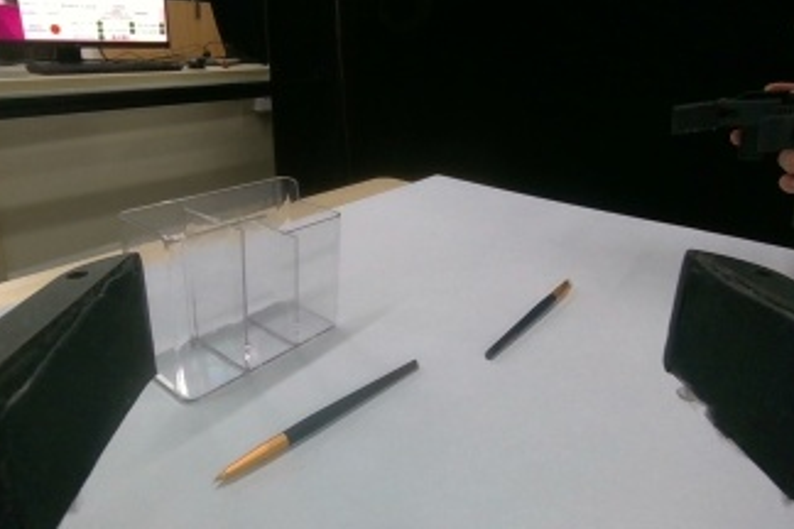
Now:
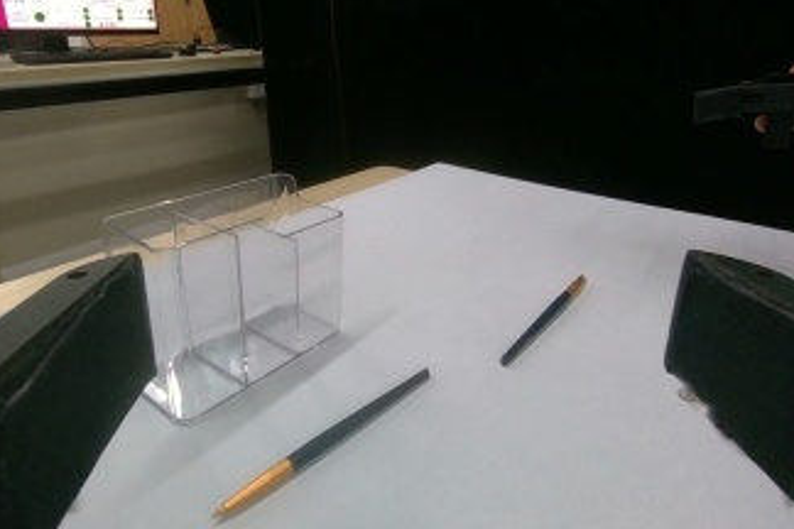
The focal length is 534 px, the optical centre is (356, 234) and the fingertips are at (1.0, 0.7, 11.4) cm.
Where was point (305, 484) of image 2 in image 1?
[299, 456]
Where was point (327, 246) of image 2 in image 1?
[326, 248]
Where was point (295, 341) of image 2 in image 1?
[294, 333]
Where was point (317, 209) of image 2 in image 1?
[318, 211]
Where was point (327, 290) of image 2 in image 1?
[325, 288]
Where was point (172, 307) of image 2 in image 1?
[180, 299]
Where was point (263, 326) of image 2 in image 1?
[264, 320]
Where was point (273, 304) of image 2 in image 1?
[274, 300]
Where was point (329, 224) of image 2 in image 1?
[328, 223]
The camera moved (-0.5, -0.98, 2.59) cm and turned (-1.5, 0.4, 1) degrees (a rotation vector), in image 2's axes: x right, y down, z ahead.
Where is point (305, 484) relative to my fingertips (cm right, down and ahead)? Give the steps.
In image 1: (299, 456)
Lens distortion: small
Without the rotation = (299, 456) rotated by (1.5, -0.4, -1) degrees = (300, 441)
Shift in y = 441 - 484 = -43 px
Pixels from centre = 441 - 234 = 207 px
Depth = (focal length × move down - pixels from centre × move ahead) / shift = (534 × (-0.98) - 207 × 2.59) / (-43) = (-523.32 - 536.13) / (-43) = -1059.45 / (-43) = 24.6 cm
Right of the camera = (x - centre x) × depth / focal length = (305 - 356) × 24.6 / 534 = -2.3 cm
Down from the camera = (y - centre y) × depth / focal length = (484 - 234) × 24.6 / 534 = 11.5 cm
Offset = (right, down, depth) - fingertips = (-2.3, 11.5, 24.6) - (1.0, 0.7, 11.4) = (-3.3, 10.8, 13.2) cm
Between the fingers? no
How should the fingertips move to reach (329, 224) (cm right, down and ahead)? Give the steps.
In image 1: (328, 223)
Lens distortion: small
Without the rotation = (328, 223) rotated by (1.5, -0.4, -1) degrees = (324, 210)
Shift in y = 210 - 224 = -14 px
Pixels from centre = 210 - 234 = -24 px
Depth = (focal length × move down - pixels from centre × move ahead) / shift = (534 × (-0.98) - (-24) × 2.59) / (-14) = (-523.32 - (-62.16)) / (-14) = -461.16 / (-14) = 32.9 cm
Right of the camera = (x - centre x) × depth / focal length = (329 - 356) × 32.9 / 534 = -1.7 cm
Down from the camera = (y - centre y) × depth / focal length = (224 - 234) × 32.9 / 534 = -0.6 cm
Offset = (right, down, depth) - fingertips = (-1.7, -0.6, 32.9) - (1.0, 0.7, 11.4) = (-2.7, -1.3, 21.5) cm
Between the fingers? no
